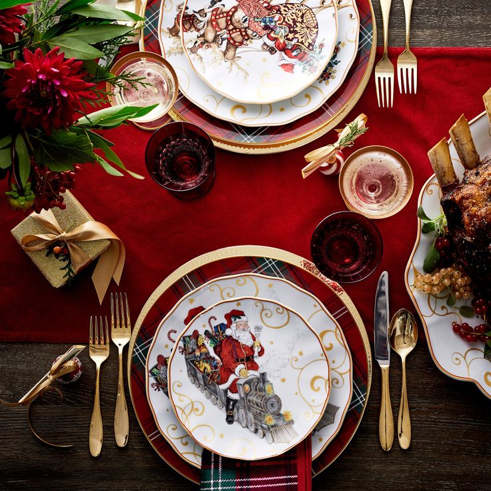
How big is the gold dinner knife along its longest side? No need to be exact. 0.24 m
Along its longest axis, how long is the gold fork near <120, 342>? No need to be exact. 0.21 m
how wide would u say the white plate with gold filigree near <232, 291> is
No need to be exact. 0.27 m
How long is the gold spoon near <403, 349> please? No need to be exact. 0.19 m
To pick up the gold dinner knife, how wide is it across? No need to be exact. 0.02 m
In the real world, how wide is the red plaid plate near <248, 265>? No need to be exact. 0.33 m
